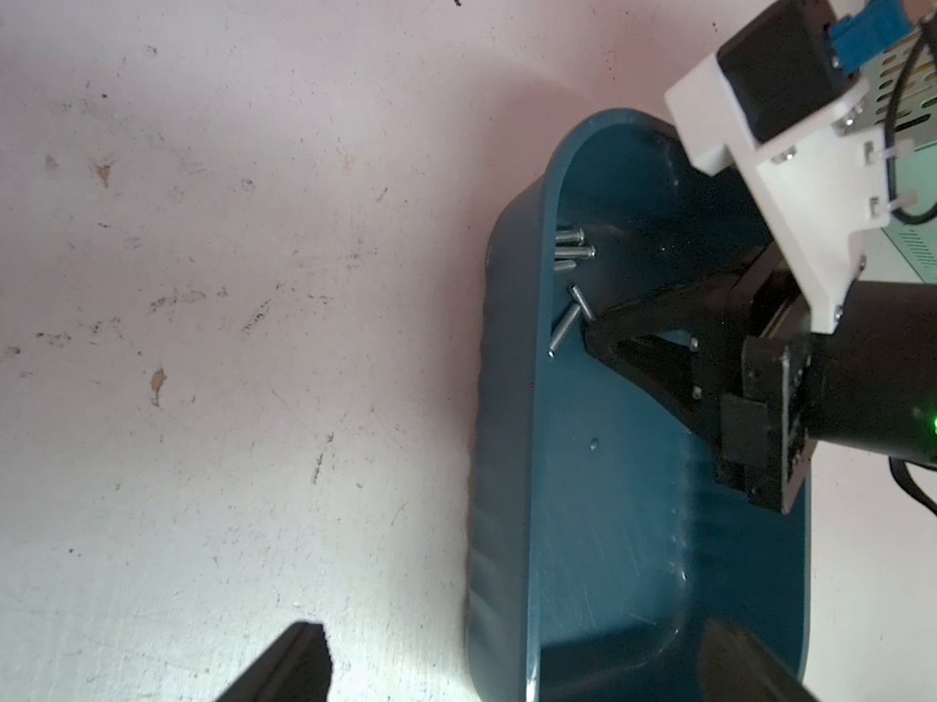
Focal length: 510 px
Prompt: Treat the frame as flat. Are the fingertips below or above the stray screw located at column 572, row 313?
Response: Below

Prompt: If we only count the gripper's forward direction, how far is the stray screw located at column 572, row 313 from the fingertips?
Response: 16.8 cm

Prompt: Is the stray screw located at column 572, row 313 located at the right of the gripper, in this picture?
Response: Yes

